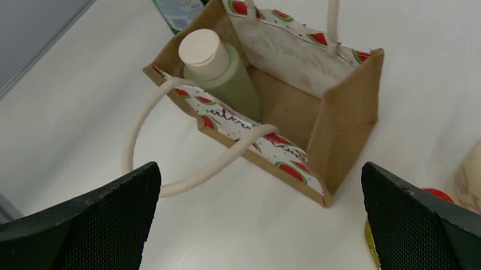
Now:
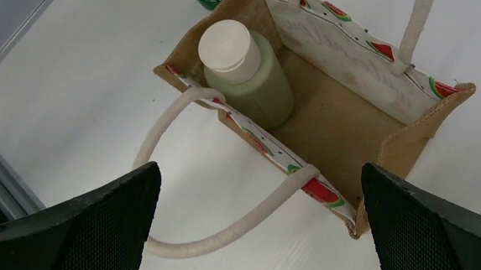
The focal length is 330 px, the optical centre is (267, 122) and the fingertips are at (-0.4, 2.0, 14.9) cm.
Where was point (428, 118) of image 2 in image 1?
[353, 75]
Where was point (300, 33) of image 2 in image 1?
[261, 46]
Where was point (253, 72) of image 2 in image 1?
[223, 70]
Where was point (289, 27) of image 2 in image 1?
[251, 42]
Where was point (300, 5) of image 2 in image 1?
[256, 18]
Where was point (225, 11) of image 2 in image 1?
[199, 24]
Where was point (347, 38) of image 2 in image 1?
[294, 38]
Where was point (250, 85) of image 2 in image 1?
[221, 79]
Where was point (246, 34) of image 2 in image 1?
[215, 37]
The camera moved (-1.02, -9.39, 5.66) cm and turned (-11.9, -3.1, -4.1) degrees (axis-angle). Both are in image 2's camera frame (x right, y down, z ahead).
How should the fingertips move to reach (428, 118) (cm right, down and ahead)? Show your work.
Match in image 1: (353, 75)
Lens distortion: small
Corrected for the turn = (353, 75) rotated by (11.9, 3.1, 4.1) degrees = (383, 8)
Shift in y = 8 - 118 = -110 px
Pixels from centre = 8 - 122 = -114 px
Depth = (focal length * move down - pixels from centre * move ahead) / shift = (330 * (-9.39) - (-114) * 5.66) / (-110) = (-3098.7 - (-645.24)) / (-110) = -2453.46 / (-110) = 22.3 cm
Right of the camera = (x - centre x) * depth / focal length = (428 - 267) * 22.3 / 330 = 10.9 cm
Down from the camera = (y - centre y) * depth / focal length = (118 - 122) * 22.3 / 330 = -0.3 cm
From the fingertips = (right, down, depth) - fingertips = (10.9, -0.3, 22.3) - (-0.4, 2.0, 14.9) = (11.3, -2.3, 7.4) cm
If I closed now, would that point be between the fingertips? no
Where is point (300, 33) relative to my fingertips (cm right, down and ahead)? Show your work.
Match in image 1: (261, 46)
Lens distortion: small
Corrected for the turn = (261, 46) rotated by (11.9, 3.1, 4.1) degrees = (288, -31)
Shift in y = -31 - 33 = -64 px
Pixels from centre = -31 - 122 = -153 px
Depth = (focal length * move down - pixels from centre * move ahead) / shift = (330 * (-9.39) - (-153) * 5.66) / (-64) = (-3098.7 - (-865.98)) / (-64) = -2232.72 / (-64) = 34.9 cm
Right of the camera = (x - centre x) * depth / focal length = (300 - 267) * 34.9 / 330 = 3.5 cm
Down from the camera = (y - centre y) * depth / focal length = (33 - 122) * 34.9 / 330 = -9.4 cm
From the fingertips = (right, down, depth) - fingertips = (3.5, -9.4, 34.9) - (-0.4, 2.0, 14.9) = (3.9, -11.4, 20.0) cm
If I closed now, would that point be between the fingertips? no
